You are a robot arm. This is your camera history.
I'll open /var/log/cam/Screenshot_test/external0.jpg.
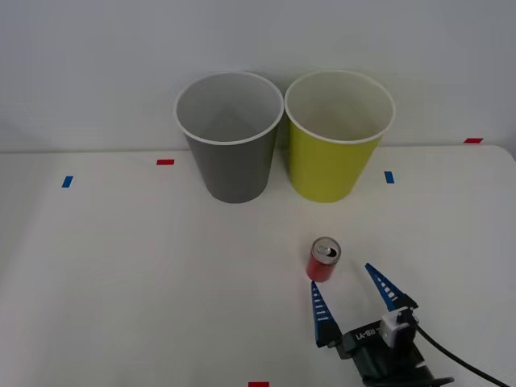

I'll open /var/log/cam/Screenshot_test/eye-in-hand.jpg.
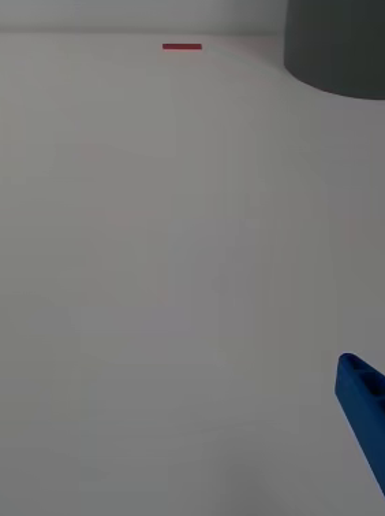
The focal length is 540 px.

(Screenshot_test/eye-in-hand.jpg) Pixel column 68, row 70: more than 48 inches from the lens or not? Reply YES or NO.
NO
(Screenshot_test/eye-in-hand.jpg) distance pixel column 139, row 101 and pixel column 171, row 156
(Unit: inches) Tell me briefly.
Looks like 4.0 inches.
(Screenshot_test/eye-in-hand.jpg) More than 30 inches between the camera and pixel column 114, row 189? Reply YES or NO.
NO
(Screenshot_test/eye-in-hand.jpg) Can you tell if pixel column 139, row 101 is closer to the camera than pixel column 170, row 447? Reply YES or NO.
NO
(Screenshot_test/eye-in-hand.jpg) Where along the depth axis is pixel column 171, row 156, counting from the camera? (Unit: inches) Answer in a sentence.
Pixel column 171, row 156 sits about 16.6 inches away.
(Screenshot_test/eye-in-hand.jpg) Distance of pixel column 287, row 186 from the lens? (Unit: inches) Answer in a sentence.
The camera is 15.7 inches from pixel column 287, row 186.
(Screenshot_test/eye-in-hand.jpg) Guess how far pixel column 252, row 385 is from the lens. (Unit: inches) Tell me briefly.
Roughly 10.5 inches from the viewpoint.
